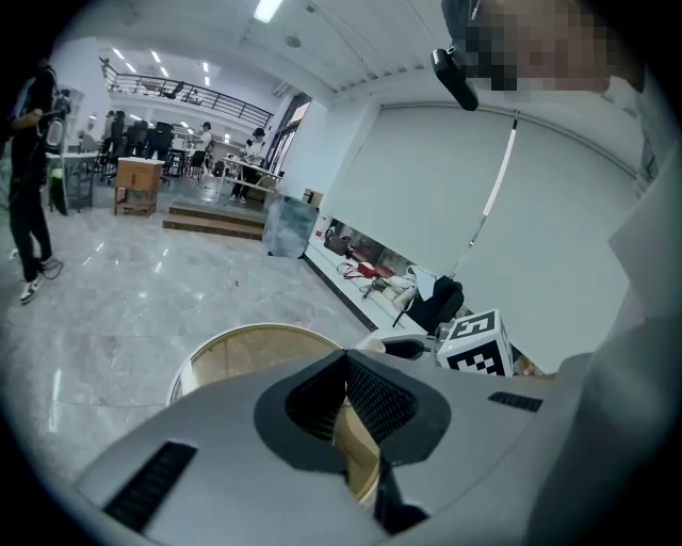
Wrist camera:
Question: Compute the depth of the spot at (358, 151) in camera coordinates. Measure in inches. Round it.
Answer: 76 inches

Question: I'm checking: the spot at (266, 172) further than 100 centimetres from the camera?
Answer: yes

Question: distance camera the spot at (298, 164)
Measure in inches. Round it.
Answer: 105 inches

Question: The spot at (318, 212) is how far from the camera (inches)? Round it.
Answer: 84 inches

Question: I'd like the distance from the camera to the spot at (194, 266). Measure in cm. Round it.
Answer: 116 centimetres

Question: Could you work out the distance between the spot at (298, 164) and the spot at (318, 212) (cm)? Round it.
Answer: 142 centimetres

